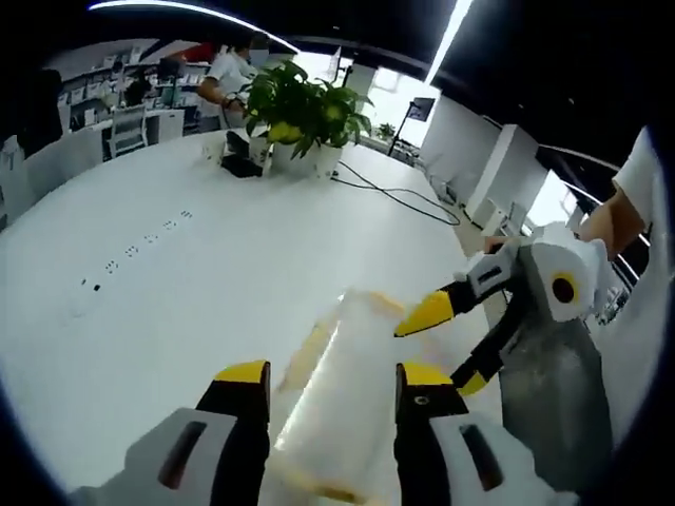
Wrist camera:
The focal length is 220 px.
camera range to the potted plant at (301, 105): 45.1 cm
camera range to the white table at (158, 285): 21.2 cm
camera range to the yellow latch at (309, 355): 21.9 cm
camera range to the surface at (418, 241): 51.6 cm
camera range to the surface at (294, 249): 34.9 cm
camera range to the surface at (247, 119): 50.4 cm
